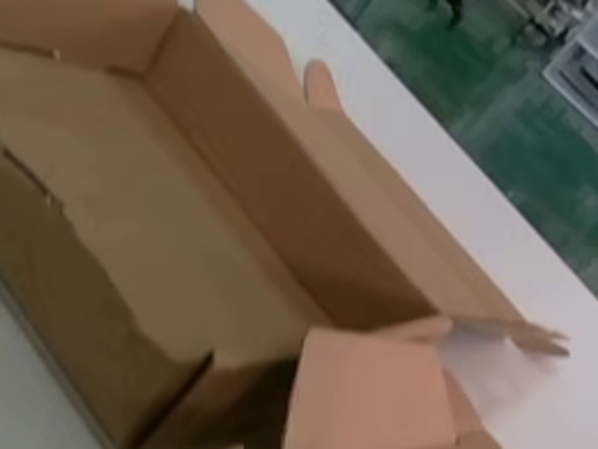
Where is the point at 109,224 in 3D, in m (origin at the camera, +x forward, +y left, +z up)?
(0.411, 0.079, -0.001)

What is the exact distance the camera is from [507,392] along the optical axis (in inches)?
20.53

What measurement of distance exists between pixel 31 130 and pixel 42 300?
128 millimetres

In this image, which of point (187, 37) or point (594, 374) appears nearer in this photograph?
point (187, 37)

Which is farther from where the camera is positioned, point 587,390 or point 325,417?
point 587,390

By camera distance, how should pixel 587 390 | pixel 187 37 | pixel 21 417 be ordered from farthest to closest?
pixel 587 390 → pixel 187 37 → pixel 21 417

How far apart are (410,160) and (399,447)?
1.338ft

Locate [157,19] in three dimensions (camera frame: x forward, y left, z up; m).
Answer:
(0.522, 0.073, 0.109)

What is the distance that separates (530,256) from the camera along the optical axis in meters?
0.743

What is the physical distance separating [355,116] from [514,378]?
0.923ft

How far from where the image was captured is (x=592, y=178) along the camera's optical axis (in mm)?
4564

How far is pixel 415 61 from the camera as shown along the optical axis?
3923mm

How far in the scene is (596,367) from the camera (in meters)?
0.641

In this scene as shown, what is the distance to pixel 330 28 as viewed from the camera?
2.915ft

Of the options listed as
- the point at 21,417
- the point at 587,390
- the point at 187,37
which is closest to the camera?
the point at 21,417

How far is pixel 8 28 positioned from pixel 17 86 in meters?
0.032

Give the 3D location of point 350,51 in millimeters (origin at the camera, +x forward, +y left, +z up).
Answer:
(871, -52, 160)

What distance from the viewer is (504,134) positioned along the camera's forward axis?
3.984 metres

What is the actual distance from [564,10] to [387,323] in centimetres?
558.6

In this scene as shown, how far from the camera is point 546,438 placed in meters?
0.507

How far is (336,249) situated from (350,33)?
498mm

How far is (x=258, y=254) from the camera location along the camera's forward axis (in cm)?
47.1
